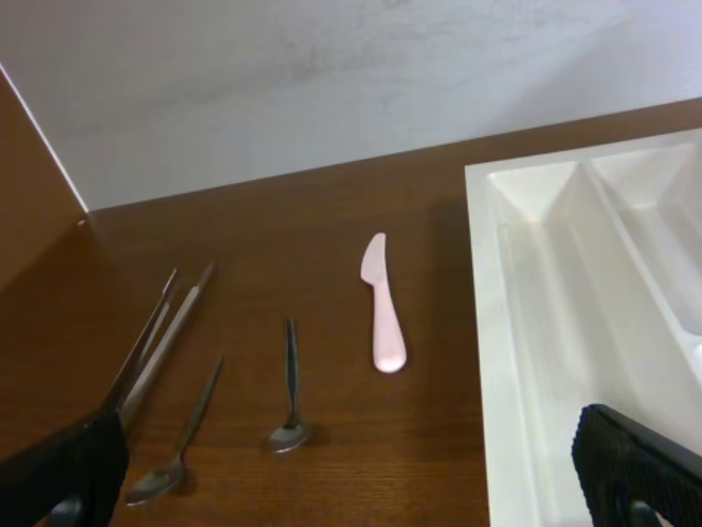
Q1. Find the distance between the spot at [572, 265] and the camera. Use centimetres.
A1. Roughly 34.4 centimetres from the viewpoint.

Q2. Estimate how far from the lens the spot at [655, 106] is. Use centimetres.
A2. Approximately 51.1 centimetres.

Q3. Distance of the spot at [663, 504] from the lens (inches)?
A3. Close to 2.7 inches.

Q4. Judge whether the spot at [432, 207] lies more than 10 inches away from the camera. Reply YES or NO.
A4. YES

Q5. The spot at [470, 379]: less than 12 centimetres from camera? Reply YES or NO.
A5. NO

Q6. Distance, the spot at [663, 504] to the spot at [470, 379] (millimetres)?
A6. About 224 millimetres.

